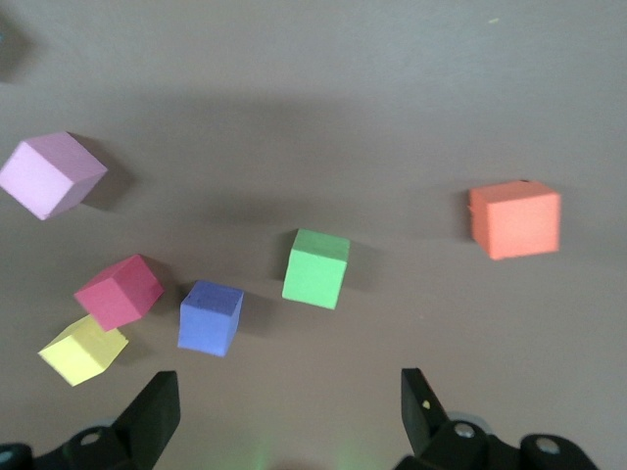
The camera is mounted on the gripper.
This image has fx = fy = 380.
To get my fingers lined up with the blue block @ (212, 307), which way and how far do I move sideways?
About 10.7 centimeters to the left.

Does pointing the jaws straight at the pink block @ (51, 171) require an upward or a downward shift in the gripper camera image?
I'd say up.

Can you tell me the distance from the gripper's fingers to the yellow block @ (81, 352)?
I estimate 42.6 centimeters.

How far left or right of the fingertips is the pink block @ (51, 171)?
Something like 25.3 centimeters to the left.

How far is the pink block @ (51, 171) from me, looking through this camera?
I'd say 37.8 centimeters.

